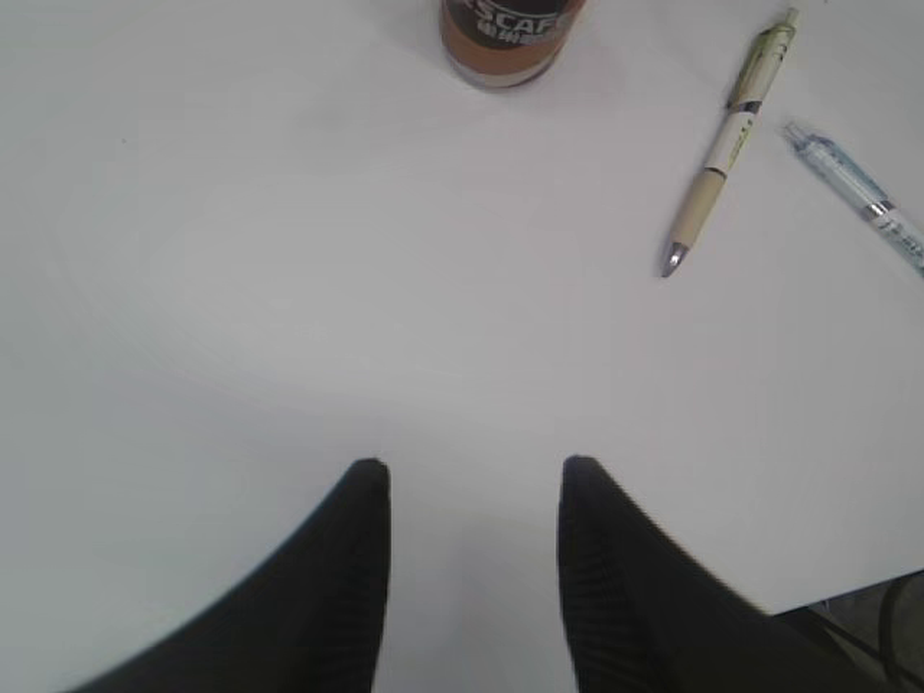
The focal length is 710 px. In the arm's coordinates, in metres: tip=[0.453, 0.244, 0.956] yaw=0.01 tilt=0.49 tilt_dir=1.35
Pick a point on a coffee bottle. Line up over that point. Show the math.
Coffee bottle: pixel (501, 42)
Spot straight below the gripper: (414, 441)
Gap right in the picture ≈ 0.030 m
Gap up in the picture ≈ 0.160 m
Picture right, in the arm's axes = (cos(yaw), sin(yaw)) = (cos(0.01), sin(0.01)) = (1.000, 0.010)
Picture up, in the arm's axes = (-sin(yaw), cos(yaw)) = (-0.010, 1.000)
Move = gap right * picture right + gap up * picture up = 0.030 * (1.000, 0.010) + 0.160 * (-0.010, 1.000) = (0.028, 0.160) m
Target = tip + move = (0.453, 0.244) + (0.028, 0.160) = (0.481, 0.404) m
Length of the move = sqrt(0.028^2 + 0.160^2) = 0.162 m
Lined up already (within 0.02 m)? 0.162 >= 0.02, so no
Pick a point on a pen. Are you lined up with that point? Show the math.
Pen: pixel (768, 51)
Spot straight below the gripper: (414, 441)
Gap right in the picture ≈ 0.165 m
Gap up in the picture ≈ 0.184 m
Picture right, in the arm's axes = (cos(yaw), sin(yaw)) = (cos(0.01), sin(0.01)) = (1.000, 0.010)
Picture up, in the arm's axes = (-sin(yaw), cos(yaw)) = (-0.010, 1.000)
Move = gap right * picture right + gap up * picture up = 0.165 * (1.000, 0.010) + 0.184 * (-0.010, 1.000) = (0.163, 0.186) m
Target = tip + move = (0.453, 0.244) + (0.163, 0.186) = (0.616, 0.430) m
Length of the move = sqrt(0.163^2 + 0.186^2) = 0.247 m
Lined up (within 0.02 m)? 0.247 >= 0.02, so no
